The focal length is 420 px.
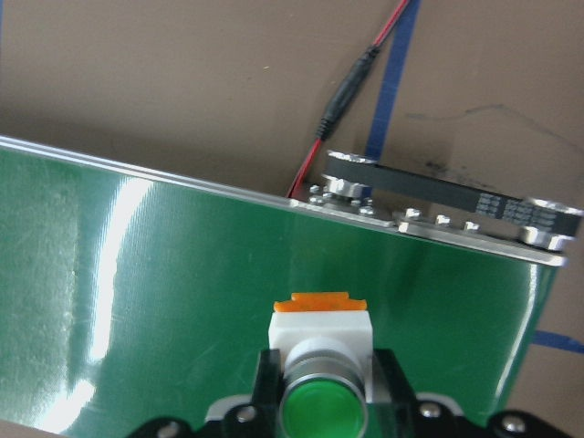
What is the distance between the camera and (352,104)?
0.25 metres

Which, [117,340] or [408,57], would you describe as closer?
[117,340]

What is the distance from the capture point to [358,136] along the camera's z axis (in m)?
0.26

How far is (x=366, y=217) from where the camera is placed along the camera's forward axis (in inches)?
7.70

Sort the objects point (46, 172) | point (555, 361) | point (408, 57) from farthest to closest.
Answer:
point (555, 361)
point (408, 57)
point (46, 172)

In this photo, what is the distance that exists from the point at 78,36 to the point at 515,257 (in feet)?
0.88

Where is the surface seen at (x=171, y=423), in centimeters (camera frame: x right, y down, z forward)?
(-3.2, 5.2, 10.7)

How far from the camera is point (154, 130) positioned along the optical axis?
26.0cm

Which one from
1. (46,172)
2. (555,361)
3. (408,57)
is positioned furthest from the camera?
(555,361)

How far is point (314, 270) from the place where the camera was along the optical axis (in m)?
0.20

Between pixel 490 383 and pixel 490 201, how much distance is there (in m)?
0.09

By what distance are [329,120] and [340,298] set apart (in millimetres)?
111

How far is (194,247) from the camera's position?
20.2 cm

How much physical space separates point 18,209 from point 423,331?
20.5 cm

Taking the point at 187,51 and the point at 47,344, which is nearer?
the point at 47,344

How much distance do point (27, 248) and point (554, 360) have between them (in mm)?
325

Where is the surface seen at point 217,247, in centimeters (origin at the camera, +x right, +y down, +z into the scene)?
(-3.7, 1.4, 20.2)

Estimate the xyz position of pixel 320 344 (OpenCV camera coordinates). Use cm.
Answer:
(0.9, 4.6, 15.6)

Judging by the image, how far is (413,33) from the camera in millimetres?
241

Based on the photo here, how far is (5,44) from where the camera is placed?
0.25m

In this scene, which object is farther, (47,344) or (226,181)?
(226,181)

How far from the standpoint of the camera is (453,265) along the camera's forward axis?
7.80 inches

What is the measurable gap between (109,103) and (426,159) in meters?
0.20
